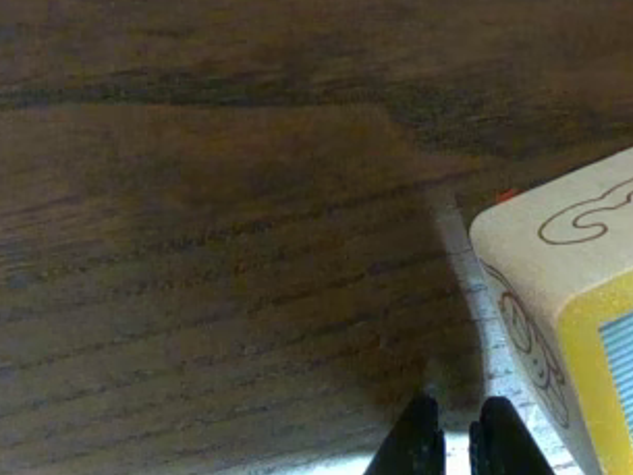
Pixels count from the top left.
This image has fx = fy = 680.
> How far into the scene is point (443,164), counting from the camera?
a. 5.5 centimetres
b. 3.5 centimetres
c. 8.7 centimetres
c
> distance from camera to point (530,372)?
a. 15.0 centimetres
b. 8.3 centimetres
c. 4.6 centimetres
b
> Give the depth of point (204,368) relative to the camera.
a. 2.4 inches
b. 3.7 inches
b
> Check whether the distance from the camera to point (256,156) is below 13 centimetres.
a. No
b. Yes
b
